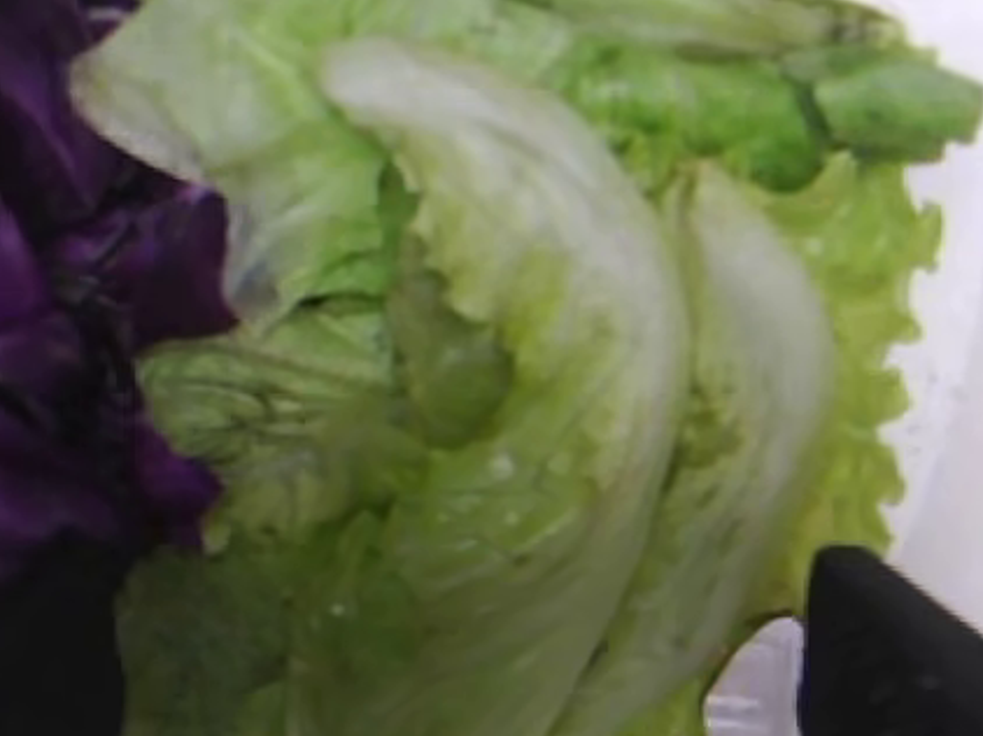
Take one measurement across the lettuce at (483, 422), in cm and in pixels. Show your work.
True size ≈ 9.0 cm
Endpoints: (140, 361), (896, 496)
Size in the image = √((896 - 140)² + (496 - 361)²) = 768 px
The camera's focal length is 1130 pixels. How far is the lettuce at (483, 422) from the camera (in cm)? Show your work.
Distance from the camera = focal length · true size / size in the image = 1130 · 9.0 / 768 = 13.2 cm
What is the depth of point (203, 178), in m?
0.127
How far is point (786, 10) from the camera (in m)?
0.127
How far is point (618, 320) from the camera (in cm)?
11.8
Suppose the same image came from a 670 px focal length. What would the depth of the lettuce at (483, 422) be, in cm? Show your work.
Distance from the camera = focal length · true size / size in the image = 670 · 9.0 / 768 = 7.9 cm
